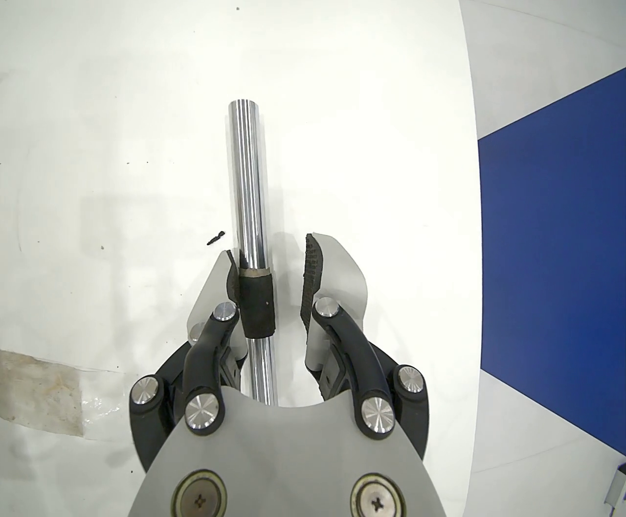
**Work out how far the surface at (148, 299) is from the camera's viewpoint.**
13.2 cm

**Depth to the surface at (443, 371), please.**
14.1 cm

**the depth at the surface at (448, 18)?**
12.4 cm

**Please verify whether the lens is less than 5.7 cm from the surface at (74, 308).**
No

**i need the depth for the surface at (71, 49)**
11.5 cm

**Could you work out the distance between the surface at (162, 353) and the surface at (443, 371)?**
16.7 cm

